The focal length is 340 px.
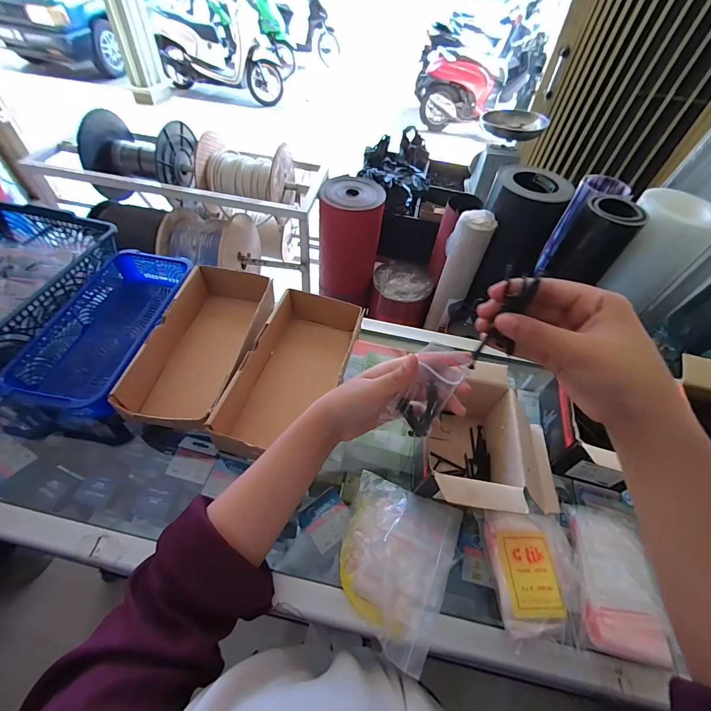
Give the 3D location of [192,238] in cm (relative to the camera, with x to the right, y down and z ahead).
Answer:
(-57.6, -41.3, 121.2)

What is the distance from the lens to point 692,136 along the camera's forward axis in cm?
173.8

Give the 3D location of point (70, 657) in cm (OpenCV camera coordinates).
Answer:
(-19.4, 20.5, 22.8)

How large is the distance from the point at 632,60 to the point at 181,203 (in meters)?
2.084

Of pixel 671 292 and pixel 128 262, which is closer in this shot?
pixel 128 262

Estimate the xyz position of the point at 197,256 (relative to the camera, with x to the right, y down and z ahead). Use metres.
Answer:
(-0.553, -0.349, 1.202)

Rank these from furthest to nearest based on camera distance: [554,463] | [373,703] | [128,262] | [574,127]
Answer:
1. [574,127]
2. [128,262]
3. [554,463]
4. [373,703]

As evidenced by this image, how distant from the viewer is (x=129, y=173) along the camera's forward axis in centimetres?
128.7

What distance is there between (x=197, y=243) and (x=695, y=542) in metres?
1.350

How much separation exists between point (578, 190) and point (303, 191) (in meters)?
0.938

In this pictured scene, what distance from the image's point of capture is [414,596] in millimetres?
311

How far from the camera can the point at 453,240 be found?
1.179 m

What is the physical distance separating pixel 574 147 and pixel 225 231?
1880 mm

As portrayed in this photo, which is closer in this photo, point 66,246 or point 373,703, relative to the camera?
point 373,703

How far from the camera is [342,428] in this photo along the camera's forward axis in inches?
12.13

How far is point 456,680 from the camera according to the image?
1112 millimetres

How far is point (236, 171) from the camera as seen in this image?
1.221m

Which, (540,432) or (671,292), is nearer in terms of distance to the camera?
(540,432)

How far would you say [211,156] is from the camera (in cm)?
121.1

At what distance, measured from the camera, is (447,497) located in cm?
30.8

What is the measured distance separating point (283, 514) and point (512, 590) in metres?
0.225

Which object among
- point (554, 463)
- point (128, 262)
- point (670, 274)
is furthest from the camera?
point (670, 274)

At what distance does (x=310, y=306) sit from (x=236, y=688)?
0.422 meters
